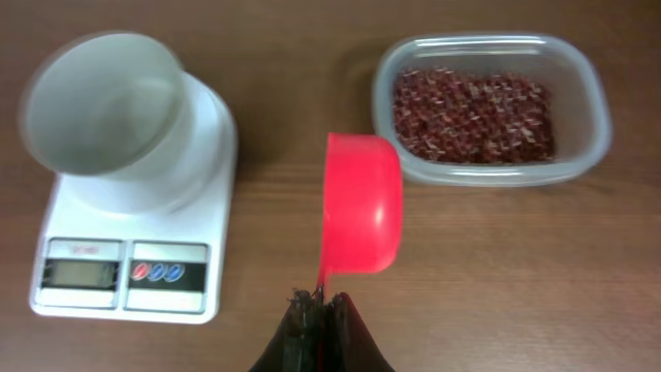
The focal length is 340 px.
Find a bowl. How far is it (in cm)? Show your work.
Location: (535, 56)
Edges: (373, 110), (607, 110)
Apparent span = 607 − 373 = 234 px
Real span ≈ 16.7 cm
Depth = focal length × real span ÷ apparent span = 340 × 16.7 ÷ 234 = 24.3 cm
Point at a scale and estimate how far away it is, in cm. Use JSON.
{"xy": [129, 267], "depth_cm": 27.3}
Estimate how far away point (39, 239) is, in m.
0.304
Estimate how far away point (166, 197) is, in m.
0.272
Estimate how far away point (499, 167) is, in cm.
22.7
